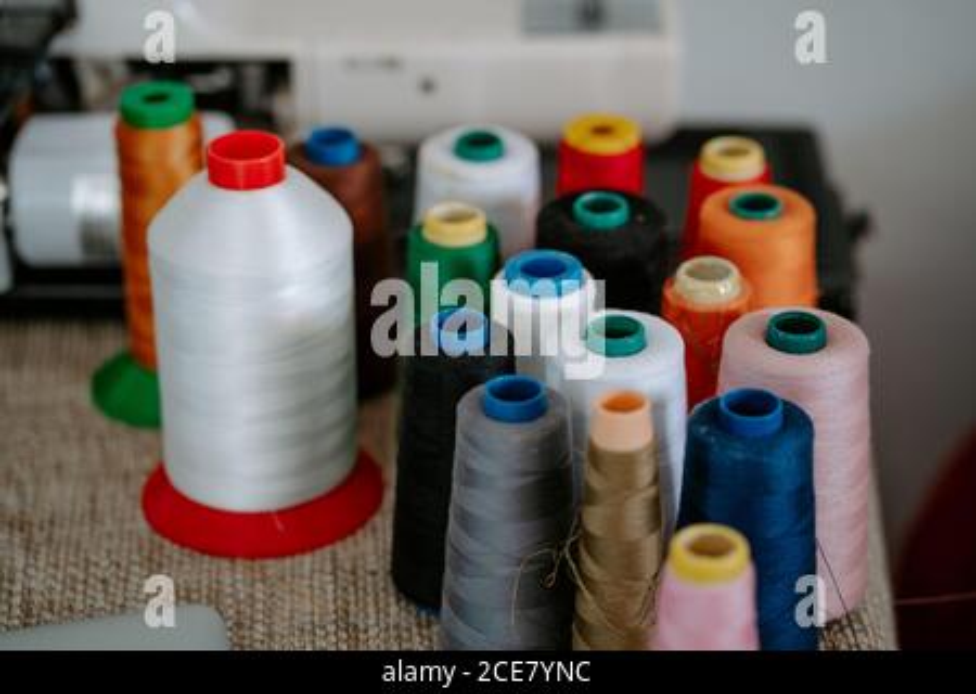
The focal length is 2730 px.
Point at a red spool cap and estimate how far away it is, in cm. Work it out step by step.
Pixel: (265, 525)
Edge pixels: (150, 525), (378, 508)
Size in pixels = √((378 − 150)² + (525 − 508)²) = 229 px
Physical size ≈ 11.5 cm
Distance from the camera = focal length × physical size / size in pixels = 2730 × 11.5 / 229 = 137.1 cm
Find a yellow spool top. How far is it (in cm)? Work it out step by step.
Pixel: (601, 133)
Edge pixels: (562, 133), (638, 135)
Size in pixels = √((638 − 562)² + (135 − 133)²) = 76 px
Physical size ≈ 4.0 cm
Distance from the camera = focal length × physical size / size in pixels = 2730 × 4.0 / 76 = 143.7 cm
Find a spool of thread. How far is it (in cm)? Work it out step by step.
Pixel: (257, 361)
Edge pixels: (248, 131), (265, 556)
Size in pixels = √((265 − 248)² + (556 − 131)²) = 425 px
Physical size ≈ 20.8 cm
Distance from the camera = focal length × physical size / size in pixels = 2730 × 20.8 / 425 = 133.6 cm
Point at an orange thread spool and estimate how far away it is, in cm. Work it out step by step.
Pixel: (150, 187)
Edge pixels: (133, 356), (163, 83)
Size in pixels = √((163 − 133)² + (356 − 83)²) = 275 px
Physical size ≈ 14.3 cm
Distance from the camera = focal length × physical size / size in pixels = 2730 × 14.3 / 275 = 142.0 cm
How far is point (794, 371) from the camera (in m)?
1.246
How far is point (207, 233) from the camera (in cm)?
129.4
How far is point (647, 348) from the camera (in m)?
1.258
